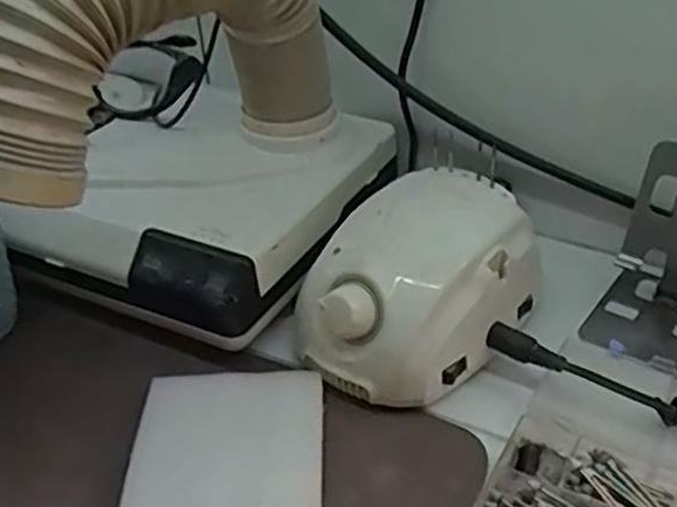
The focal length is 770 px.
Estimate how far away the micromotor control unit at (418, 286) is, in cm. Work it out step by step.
Opposite edges: (510, 192), (327, 383)
Real span: about 15.7 cm
Apparent span = sqrt((510 - 327)^2 + (383 - 192)^2) = 265 px
Distance from the camera = focal length * real span / apparent span = 770 * 15.7 / 265 = 45.6 cm
